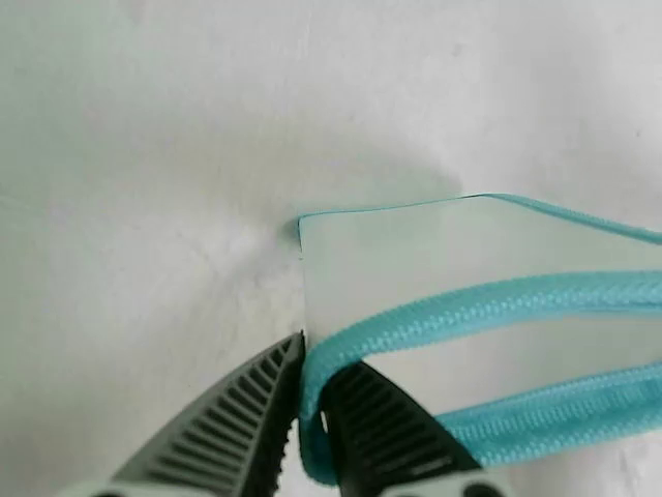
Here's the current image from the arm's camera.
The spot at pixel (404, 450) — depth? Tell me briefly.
Somewhere near 0.090m.
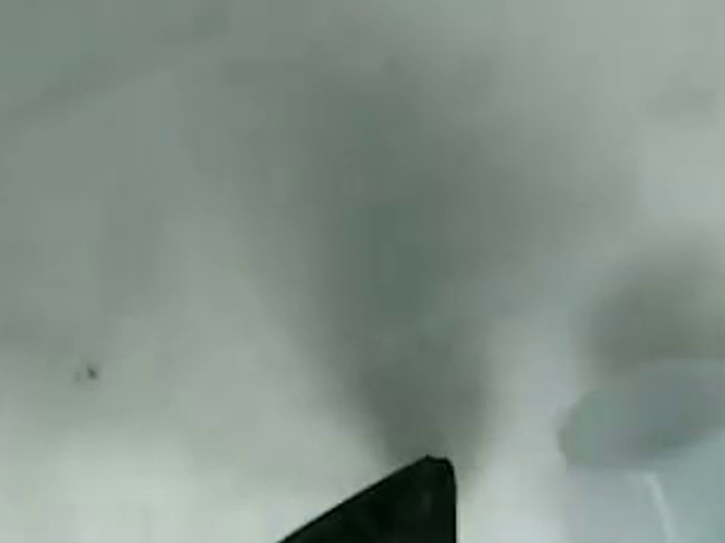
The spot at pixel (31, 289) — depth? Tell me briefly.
Somewhere near 0.131m.
